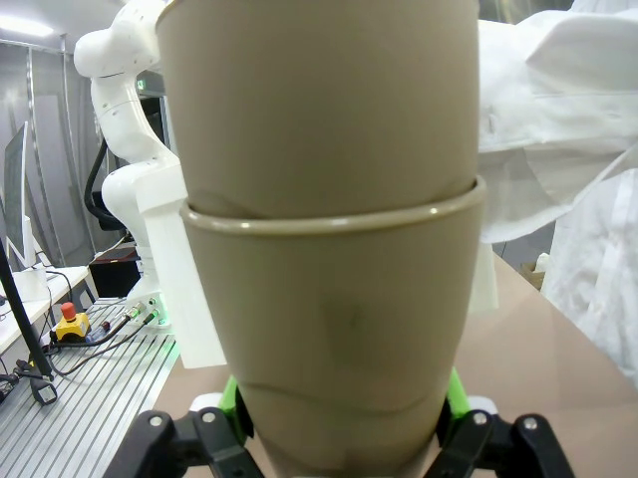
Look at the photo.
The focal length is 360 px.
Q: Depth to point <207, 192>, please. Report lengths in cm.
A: 6.8 cm.
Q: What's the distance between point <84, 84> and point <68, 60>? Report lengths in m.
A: 0.433 m.
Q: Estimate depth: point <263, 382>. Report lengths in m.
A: 0.085 m.
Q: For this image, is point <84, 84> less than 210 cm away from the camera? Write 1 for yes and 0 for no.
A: 0
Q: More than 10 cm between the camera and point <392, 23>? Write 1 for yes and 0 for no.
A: 0
